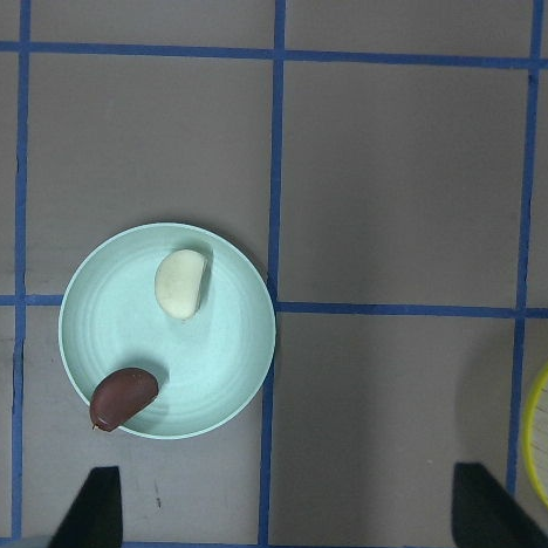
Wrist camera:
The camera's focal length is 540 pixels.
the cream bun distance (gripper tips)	13 inches
